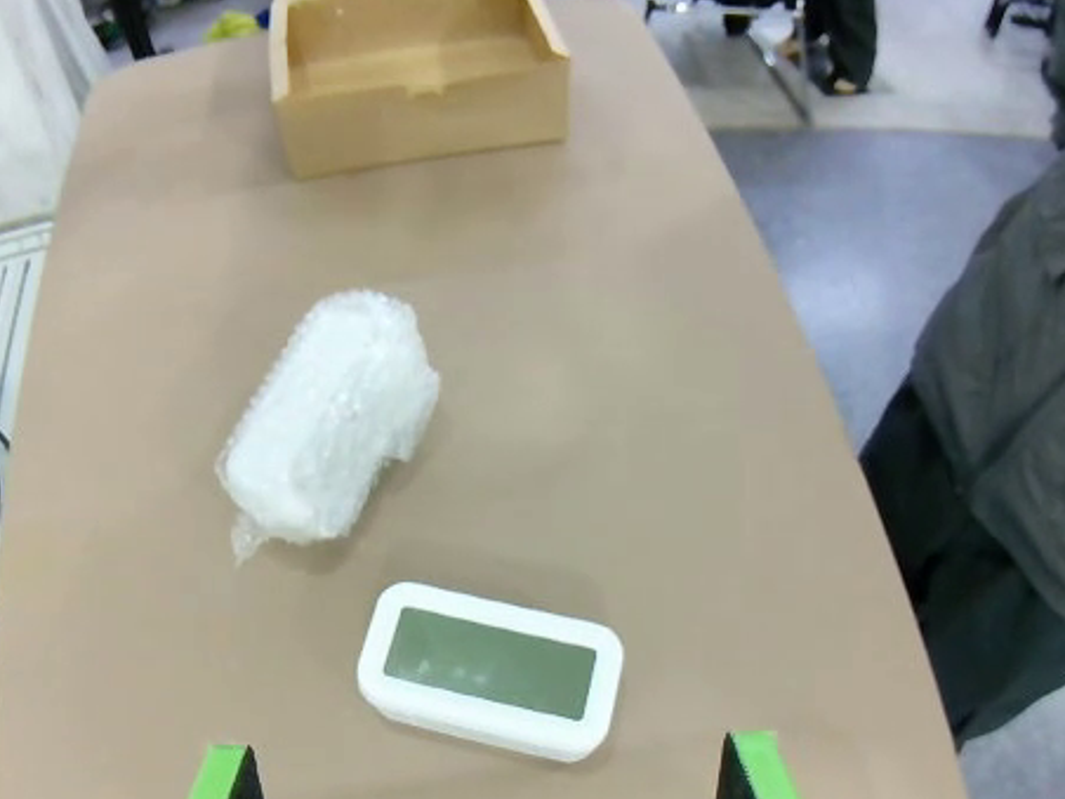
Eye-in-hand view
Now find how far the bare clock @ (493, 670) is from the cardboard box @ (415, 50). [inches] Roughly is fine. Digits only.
25
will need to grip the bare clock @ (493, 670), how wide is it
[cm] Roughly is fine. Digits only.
7
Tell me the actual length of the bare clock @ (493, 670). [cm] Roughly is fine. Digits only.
13
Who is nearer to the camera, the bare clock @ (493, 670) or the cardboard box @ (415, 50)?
bare clock
